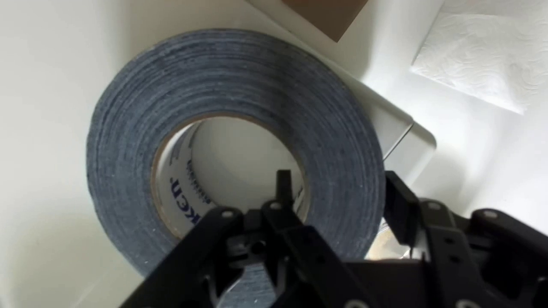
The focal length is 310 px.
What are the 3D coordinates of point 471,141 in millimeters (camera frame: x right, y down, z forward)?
(299, -21, 483)

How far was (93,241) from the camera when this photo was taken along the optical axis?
2.065ft

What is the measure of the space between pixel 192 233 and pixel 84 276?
0.70 metres

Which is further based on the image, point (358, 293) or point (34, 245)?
point (34, 245)

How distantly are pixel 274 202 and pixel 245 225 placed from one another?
15 mm

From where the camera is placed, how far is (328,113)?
14.3 centimetres

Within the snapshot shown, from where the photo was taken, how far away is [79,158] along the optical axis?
0.58 meters

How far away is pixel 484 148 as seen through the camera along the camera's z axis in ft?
1.59

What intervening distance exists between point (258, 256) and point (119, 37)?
0.50 metres

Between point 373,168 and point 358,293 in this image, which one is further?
point 373,168

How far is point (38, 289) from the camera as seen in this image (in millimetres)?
684

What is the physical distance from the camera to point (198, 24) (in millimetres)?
478

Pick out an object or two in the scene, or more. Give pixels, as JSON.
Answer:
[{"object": "tape", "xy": [124, 146]}]

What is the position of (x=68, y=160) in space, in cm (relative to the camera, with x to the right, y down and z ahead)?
(-38.4, 0.9, 58.1)

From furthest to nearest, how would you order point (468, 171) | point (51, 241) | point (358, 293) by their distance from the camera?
point (51, 241) > point (468, 171) > point (358, 293)

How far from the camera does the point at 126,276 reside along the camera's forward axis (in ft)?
2.12

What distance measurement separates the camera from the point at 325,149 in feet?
0.49
